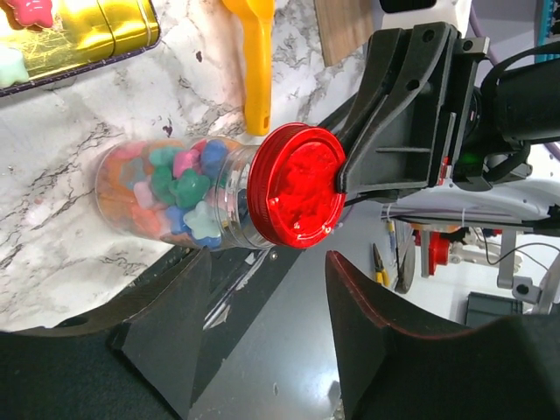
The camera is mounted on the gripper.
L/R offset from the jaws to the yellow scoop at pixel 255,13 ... Left: 2 centimeters.
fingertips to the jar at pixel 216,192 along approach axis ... 5 centimeters.
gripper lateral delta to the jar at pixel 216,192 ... Left: 3 centimeters.
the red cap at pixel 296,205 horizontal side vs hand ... Right.
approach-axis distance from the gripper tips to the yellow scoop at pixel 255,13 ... 26 centimeters.
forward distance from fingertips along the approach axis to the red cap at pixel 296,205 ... 3 centimeters.
